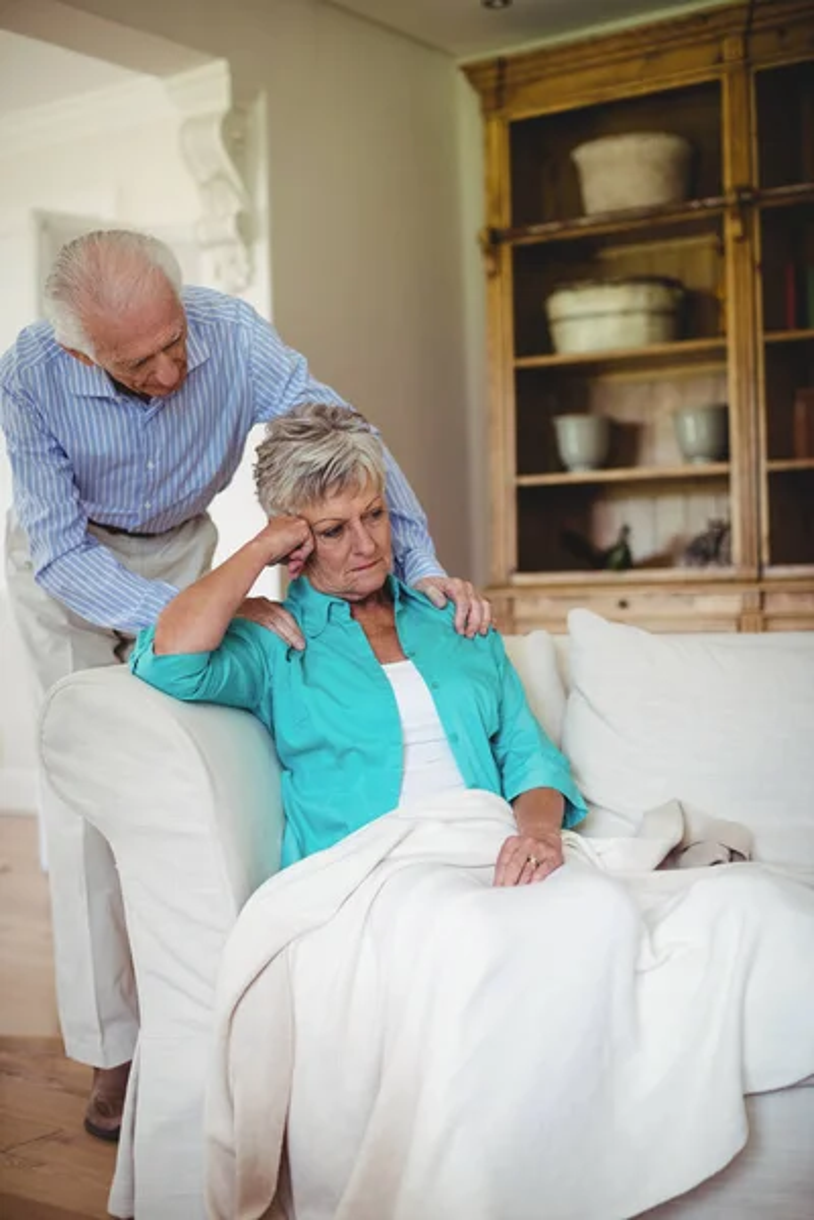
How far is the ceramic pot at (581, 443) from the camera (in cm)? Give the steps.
Edge pixels: (580, 413), (580, 472)
True size ≈ 18.0 cm
Size in the image = 472 - 413 = 59 px
Focal length ≈ 1380 px
Depth = focal length * true size / size in the image = 1380 * 18.0 / 59 = 421.0 cm
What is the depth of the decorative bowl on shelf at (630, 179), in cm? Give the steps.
Edge pixels: (577, 173), (691, 160)
True size ≈ 33.4 cm
Size in the image = sqrt((691 - 577)^2 + (173 - 160)^2) = 115 px
Depth = focal length * true size / size in the image = 1380 * 33.4 / 115 = 400.8 cm
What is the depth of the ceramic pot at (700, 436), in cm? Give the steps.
Edge pixels: (703, 404), (703, 463)
True size ≈ 17.4 cm
Size in the image = 463 - 404 = 59 px
Depth = focal length * true size / size in the image = 1380 * 17.4 / 59 = 407.0 cm
